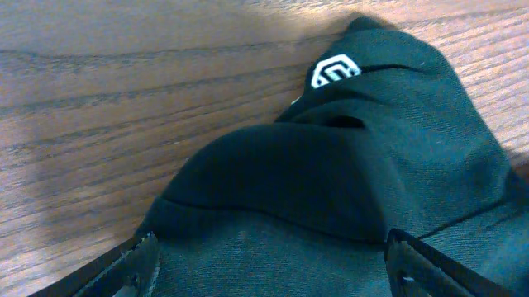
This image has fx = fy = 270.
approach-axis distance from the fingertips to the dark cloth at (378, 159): 4cm
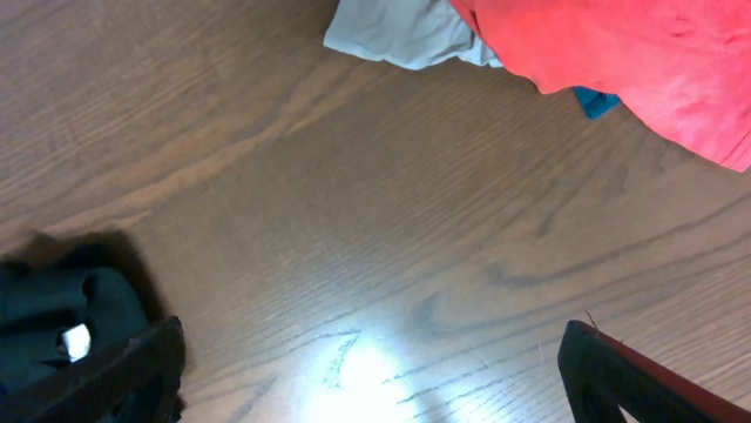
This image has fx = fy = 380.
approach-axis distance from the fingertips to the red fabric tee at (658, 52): 21cm
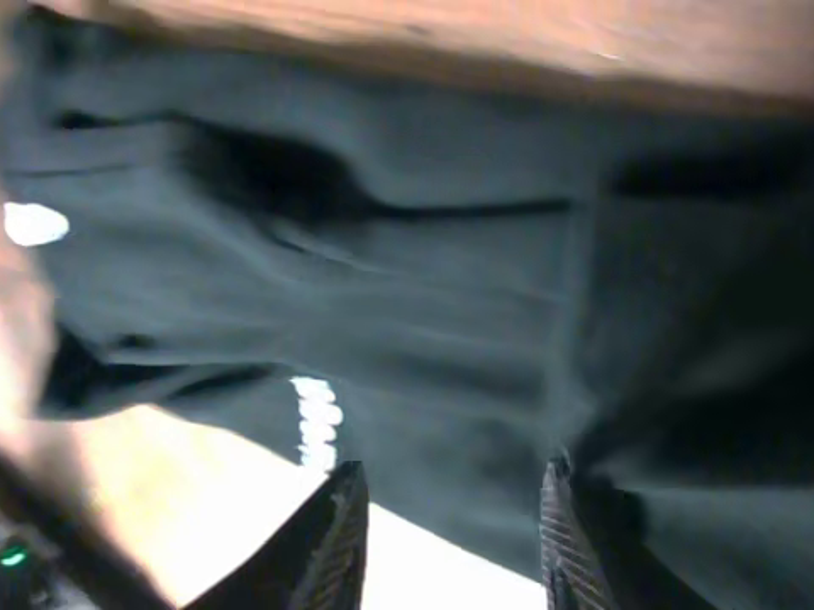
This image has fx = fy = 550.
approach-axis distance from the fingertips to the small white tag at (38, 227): 13cm
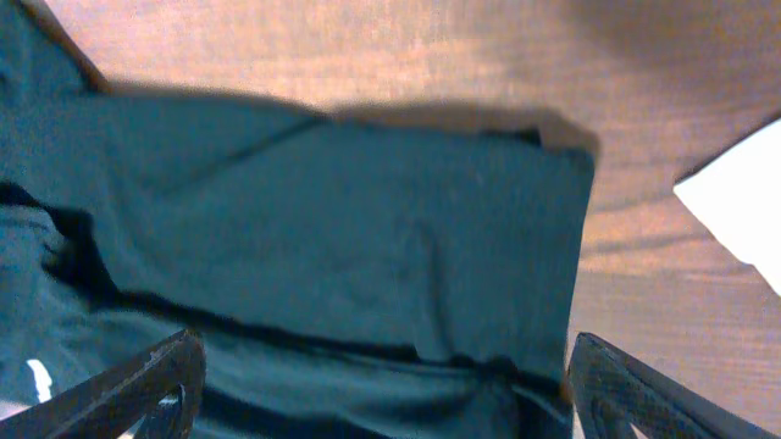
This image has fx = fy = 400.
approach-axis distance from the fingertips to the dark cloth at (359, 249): 16cm
